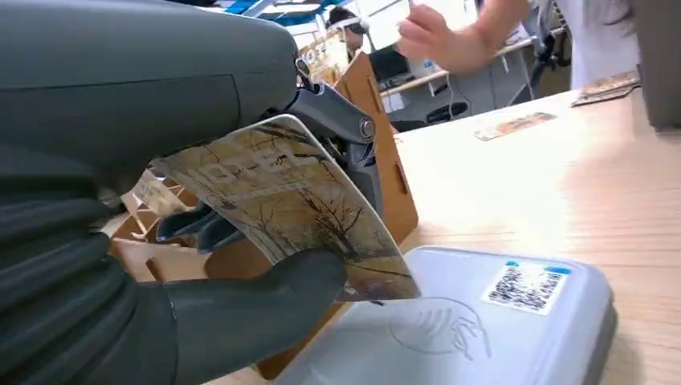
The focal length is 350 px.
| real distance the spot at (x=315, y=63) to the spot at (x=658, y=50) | 0.244 m |
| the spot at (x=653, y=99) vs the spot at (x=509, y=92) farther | The spot at (x=509, y=92) |
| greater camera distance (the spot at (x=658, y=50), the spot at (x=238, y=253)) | The spot at (x=658, y=50) |
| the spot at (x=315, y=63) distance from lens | 0.257 m |
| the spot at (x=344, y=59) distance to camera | 0.238 m |
